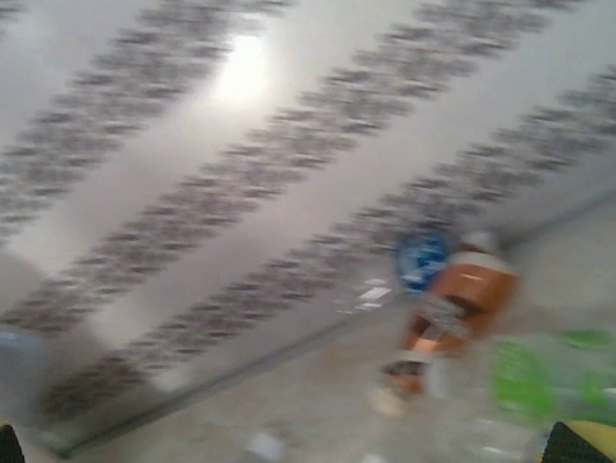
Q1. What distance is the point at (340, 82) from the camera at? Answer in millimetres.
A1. That's 462 millimetres.

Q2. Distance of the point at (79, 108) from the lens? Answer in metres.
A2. The depth is 0.485 metres.

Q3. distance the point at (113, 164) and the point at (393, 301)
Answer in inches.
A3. Approximately 12.5 inches.

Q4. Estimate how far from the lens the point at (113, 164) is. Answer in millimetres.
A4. Around 521 millimetres.

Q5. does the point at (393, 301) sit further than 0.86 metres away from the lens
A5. no

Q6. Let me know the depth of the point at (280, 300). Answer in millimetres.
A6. 625 millimetres.

